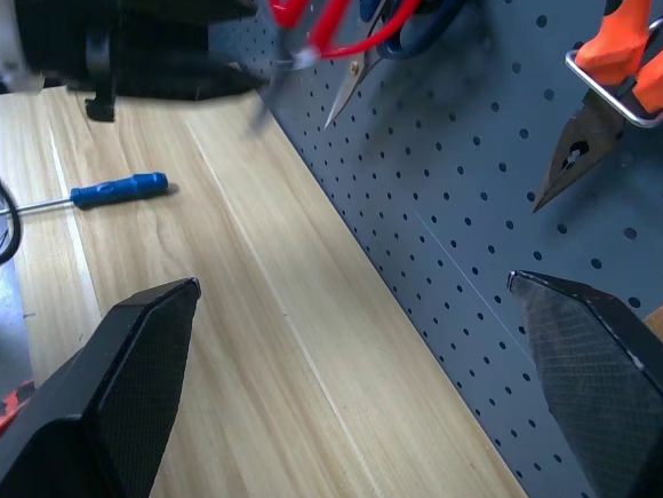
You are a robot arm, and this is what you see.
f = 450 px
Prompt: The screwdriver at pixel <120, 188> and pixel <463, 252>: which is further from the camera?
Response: The screwdriver at pixel <120, 188>.

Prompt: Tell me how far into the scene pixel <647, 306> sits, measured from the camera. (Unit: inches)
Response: About 8.5 inches.

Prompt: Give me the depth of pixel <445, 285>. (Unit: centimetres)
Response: About 34.2 centimetres.

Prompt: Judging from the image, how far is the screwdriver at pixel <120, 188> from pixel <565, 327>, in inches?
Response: About 16.5 inches.

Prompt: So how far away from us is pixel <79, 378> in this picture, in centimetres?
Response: About 6.4 centimetres.

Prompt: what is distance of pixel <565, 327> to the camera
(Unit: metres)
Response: About 0.085 metres.

